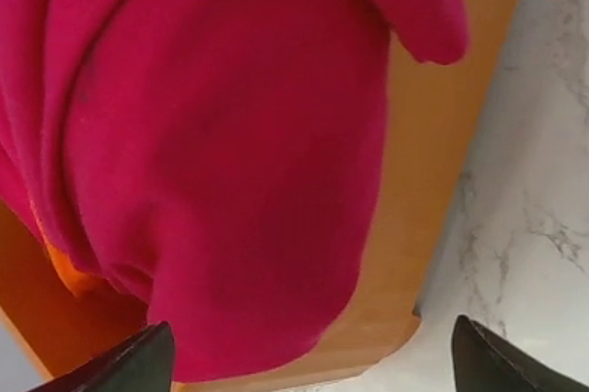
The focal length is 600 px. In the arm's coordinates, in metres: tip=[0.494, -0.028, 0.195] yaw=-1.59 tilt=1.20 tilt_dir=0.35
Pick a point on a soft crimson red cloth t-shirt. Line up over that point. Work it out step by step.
Soft crimson red cloth t-shirt: pixel (173, 109)
Going straight down, the gripper lands at: (574, 348)
Offset right in the picture ≈ -0.012 m
Offset up in the picture ≈ 0.054 m
Picture right, in the arm's axes = (cos(yaw), sin(yaw)) = (cos(-1.59), sin(-1.59)) = (-0.019, -1.000)
Picture up, in the arm's axes = (-sin(yaw), cos(yaw)) = (1.000, -0.019)
Move = offset right × picture right + offset up × picture up = -0.012 × (-0.019, -1.000) + 0.054 × (1.000, -0.019) = (0.054, 0.011) m
Target = tip + move = (0.494, -0.028) + (0.054, 0.011) = (0.548, -0.017) m
Distance to move = √(0.054² + 0.011²) = 0.055 m
Lined up already (within 0.02 m)? 0.055 ≥ 0.02, so no
